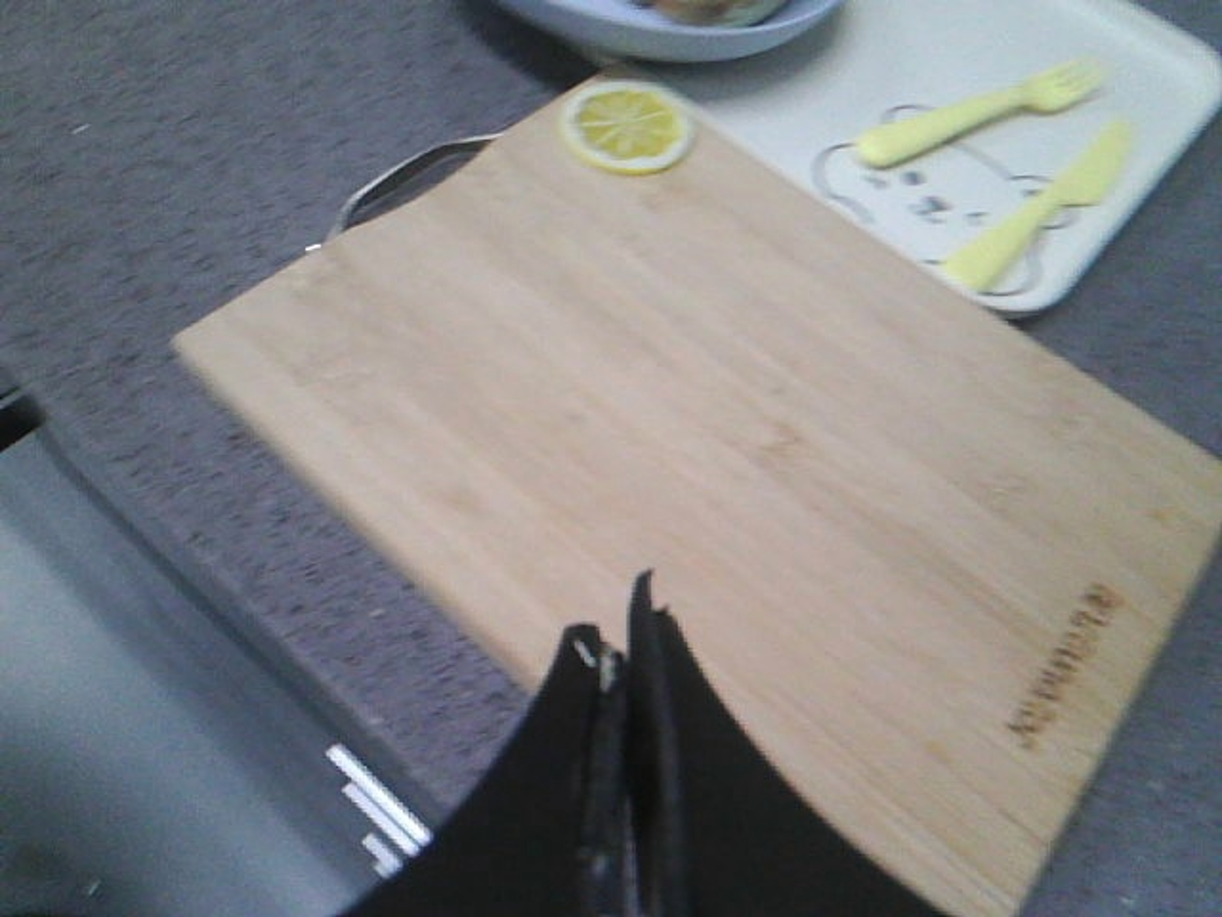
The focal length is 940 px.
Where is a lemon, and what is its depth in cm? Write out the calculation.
Location: (625, 125)
Endpoints: (560, 127), (694, 127)
Size in the image = 694 - 560 = 134 px
True size ≈ 6.1 cm
Distance = focal length × true size / size in the image = 940 × 6.1 / 134 = 42.8 cm
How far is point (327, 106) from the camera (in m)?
0.44
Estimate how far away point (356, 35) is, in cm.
46.5
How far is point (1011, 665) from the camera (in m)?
0.31
